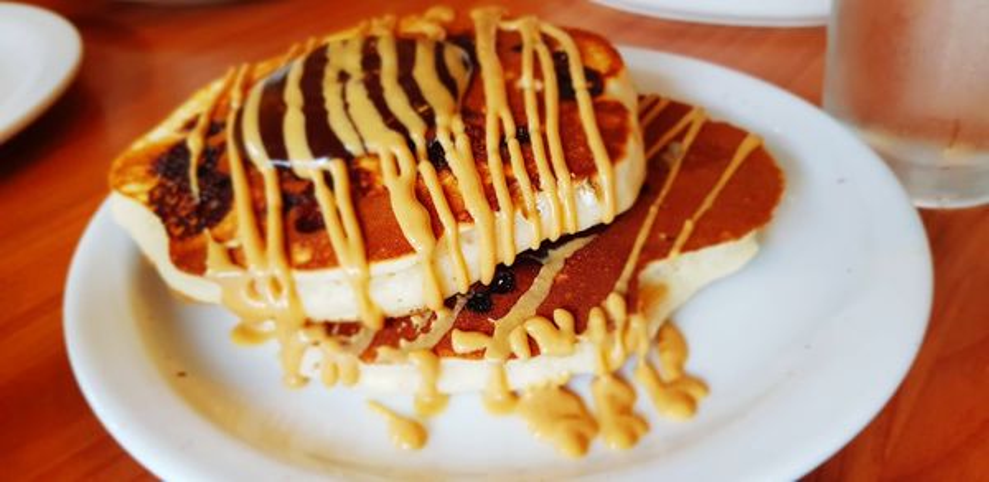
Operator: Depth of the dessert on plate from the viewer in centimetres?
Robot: Somewhere near 36.5 cm.
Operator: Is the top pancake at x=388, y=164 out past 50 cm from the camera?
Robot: No.
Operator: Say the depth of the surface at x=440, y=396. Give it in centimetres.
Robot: 37.4 cm from the camera.
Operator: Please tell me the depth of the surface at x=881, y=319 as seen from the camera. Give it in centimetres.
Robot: 35.9 cm or so.
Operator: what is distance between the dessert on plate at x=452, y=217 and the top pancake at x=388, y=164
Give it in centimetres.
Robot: My estimate is 2.5 cm.
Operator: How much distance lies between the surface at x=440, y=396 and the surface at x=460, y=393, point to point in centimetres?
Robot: ~0.5 cm
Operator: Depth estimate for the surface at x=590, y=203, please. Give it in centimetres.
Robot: Somewhere near 37.6 cm.
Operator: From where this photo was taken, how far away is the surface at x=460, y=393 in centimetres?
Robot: The depth is 37.5 cm.
